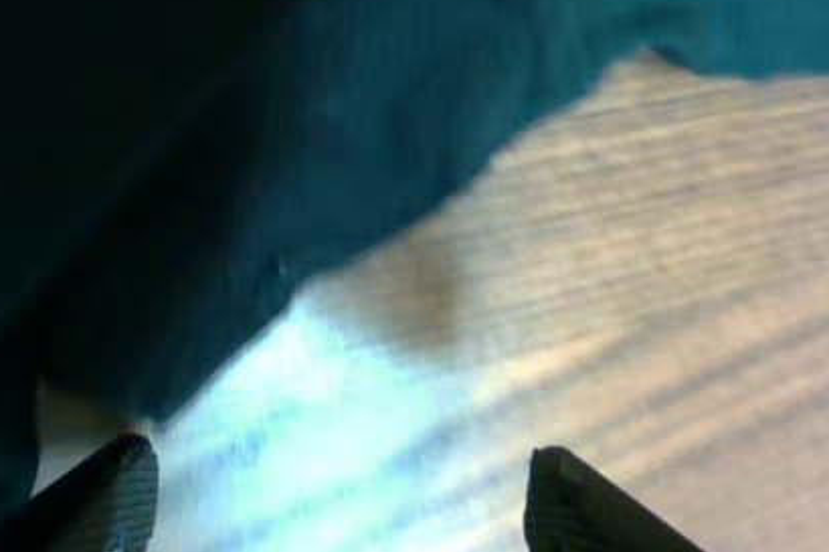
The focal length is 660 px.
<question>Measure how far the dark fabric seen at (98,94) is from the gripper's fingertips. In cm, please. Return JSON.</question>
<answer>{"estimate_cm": 6.1}</answer>
